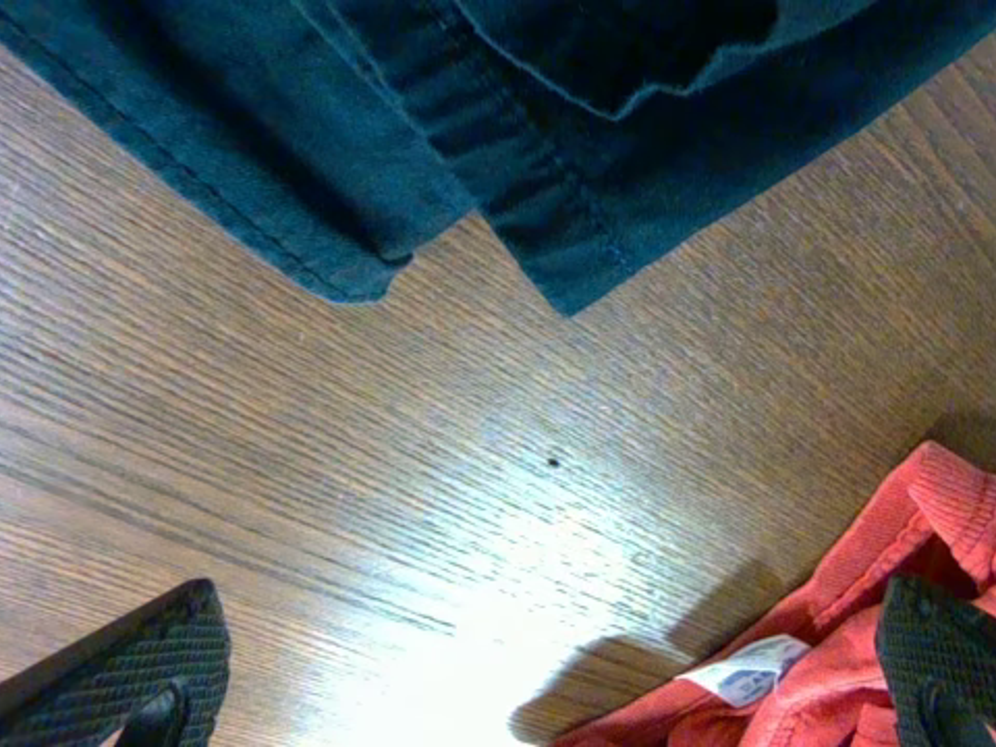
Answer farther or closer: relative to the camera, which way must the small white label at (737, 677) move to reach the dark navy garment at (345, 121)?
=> Closer
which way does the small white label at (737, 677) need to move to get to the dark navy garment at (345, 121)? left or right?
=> Left
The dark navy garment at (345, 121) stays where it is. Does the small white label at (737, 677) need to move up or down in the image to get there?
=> Up
